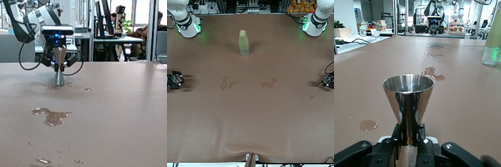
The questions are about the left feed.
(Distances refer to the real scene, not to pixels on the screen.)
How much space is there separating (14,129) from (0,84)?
0.495 metres

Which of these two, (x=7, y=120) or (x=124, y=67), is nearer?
(x=7, y=120)

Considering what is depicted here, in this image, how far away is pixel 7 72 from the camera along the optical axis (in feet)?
4.549

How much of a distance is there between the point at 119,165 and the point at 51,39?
68.8cm

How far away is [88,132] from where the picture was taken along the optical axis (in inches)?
24.77

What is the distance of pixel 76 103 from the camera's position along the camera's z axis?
0.857 m

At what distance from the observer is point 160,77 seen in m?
1.280

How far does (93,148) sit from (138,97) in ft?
1.397

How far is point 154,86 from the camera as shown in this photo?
110.6 centimetres

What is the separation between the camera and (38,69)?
1473mm

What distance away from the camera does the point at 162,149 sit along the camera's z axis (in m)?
0.553

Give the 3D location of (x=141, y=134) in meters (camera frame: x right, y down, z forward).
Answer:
(0.110, 0.099, 0.624)

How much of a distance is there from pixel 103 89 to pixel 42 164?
597mm

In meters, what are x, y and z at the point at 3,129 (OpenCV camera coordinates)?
(-0.161, 0.093, 0.635)

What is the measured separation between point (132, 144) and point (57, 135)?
5.55 inches

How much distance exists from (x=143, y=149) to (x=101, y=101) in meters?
0.342

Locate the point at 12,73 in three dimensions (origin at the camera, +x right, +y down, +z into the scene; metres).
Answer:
(-0.303, -0.039, 1.360)

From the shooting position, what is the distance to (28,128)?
2.114ft

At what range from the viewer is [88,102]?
870mm
